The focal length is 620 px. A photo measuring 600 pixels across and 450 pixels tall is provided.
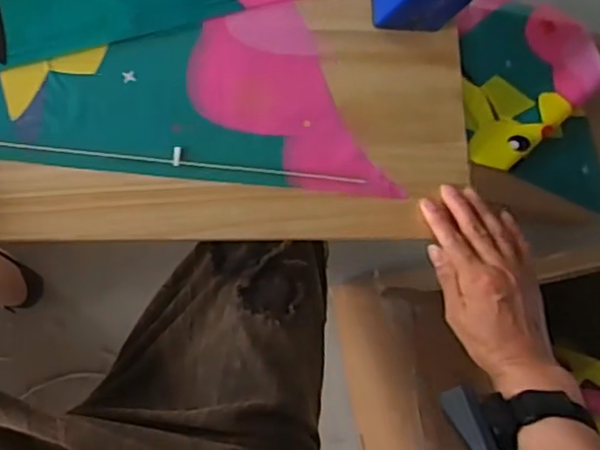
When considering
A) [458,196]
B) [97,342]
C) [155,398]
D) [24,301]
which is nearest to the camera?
[155,398]

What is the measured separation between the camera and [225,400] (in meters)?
0.566

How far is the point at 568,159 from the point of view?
51.87 inches

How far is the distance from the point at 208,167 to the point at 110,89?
0.118 metres

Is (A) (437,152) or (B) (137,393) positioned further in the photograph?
(A) (437,152)

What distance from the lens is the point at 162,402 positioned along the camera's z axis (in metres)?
0.575

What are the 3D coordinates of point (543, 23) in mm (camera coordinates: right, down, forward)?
(439, -379, 1278)

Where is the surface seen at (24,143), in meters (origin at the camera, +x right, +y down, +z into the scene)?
(-0.250, -0.074, 0.527)

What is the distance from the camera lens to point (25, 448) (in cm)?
51.5

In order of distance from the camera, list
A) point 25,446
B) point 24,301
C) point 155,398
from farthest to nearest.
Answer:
point 24,301
point 155,398
point 25,446

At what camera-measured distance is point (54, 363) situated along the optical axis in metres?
1.020

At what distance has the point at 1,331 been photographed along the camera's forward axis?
0.981 meters

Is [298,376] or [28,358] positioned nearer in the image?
[298,376]

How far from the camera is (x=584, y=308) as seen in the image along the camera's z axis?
1.046 metres

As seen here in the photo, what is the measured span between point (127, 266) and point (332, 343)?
1.319 ft

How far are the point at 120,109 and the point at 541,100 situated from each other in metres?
0.955

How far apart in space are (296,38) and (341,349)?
696 millimetres

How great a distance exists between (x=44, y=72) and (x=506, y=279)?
464 mm

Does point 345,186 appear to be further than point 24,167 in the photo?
Yes

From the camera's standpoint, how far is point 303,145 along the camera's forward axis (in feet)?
2.057

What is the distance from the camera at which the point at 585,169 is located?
1309 millimetres

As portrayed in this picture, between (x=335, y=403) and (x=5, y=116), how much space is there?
2.814 ft

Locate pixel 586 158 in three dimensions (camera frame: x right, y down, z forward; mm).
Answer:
(519, -127, 1311)
